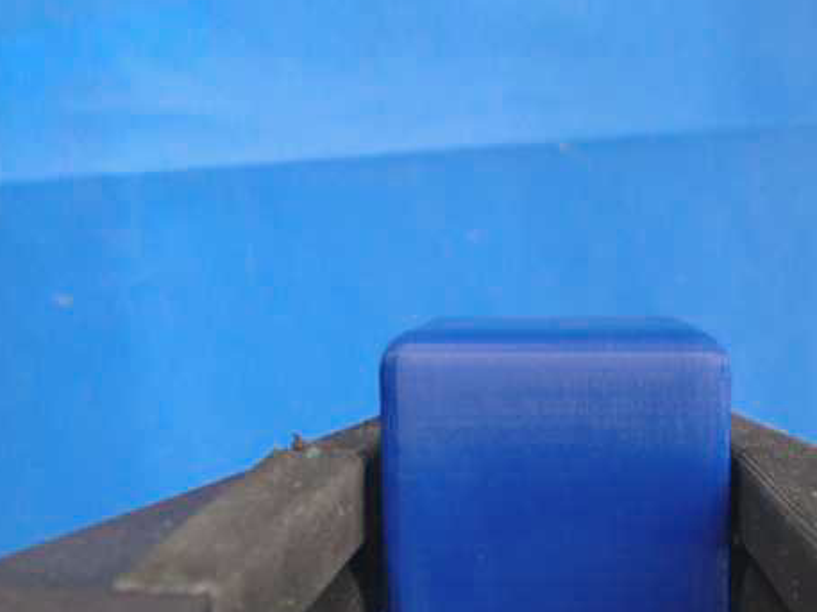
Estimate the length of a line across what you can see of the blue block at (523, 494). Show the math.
Actual size ~ 4.0 cm
Opposite edges: (381, 494), (730, 494)
Size in the image = 730 - 381 = 349 px
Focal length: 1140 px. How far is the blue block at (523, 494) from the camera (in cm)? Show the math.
Distance from the camera = focal length * actual size / size in the image = 1140 * 4.0 / 349 = 13.1 cm
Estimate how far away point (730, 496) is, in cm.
13.4
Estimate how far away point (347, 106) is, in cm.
36.4
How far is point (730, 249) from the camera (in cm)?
36.6
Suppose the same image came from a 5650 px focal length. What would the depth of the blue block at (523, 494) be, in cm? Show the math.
Distance from the camera = focal length * actual size / size in the image = 5650 * 4.0 / 349 = 64.8 cm
